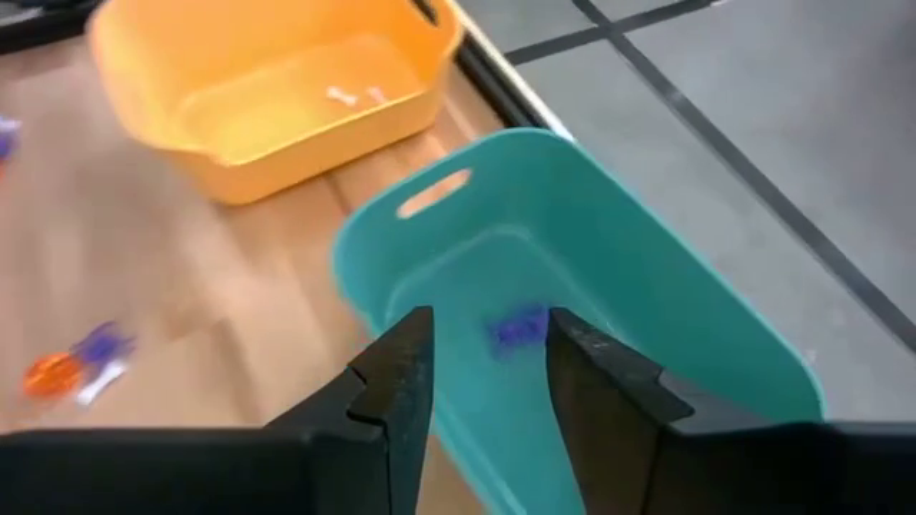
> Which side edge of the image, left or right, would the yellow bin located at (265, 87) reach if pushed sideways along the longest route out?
right
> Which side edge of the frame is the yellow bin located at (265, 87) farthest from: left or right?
right
